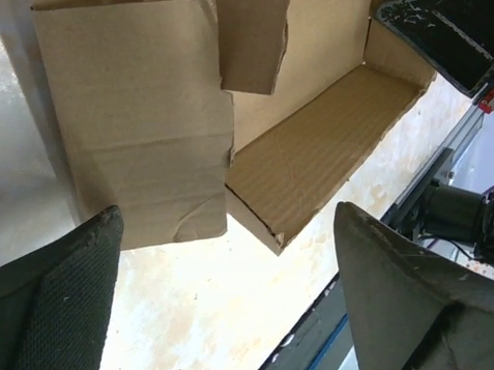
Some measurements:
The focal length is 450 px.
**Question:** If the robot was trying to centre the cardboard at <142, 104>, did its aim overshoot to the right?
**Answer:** yes

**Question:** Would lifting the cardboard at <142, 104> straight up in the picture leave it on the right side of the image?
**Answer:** no

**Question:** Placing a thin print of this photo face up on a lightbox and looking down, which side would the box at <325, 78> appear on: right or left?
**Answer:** right

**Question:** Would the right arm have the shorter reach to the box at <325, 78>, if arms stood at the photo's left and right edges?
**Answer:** yes

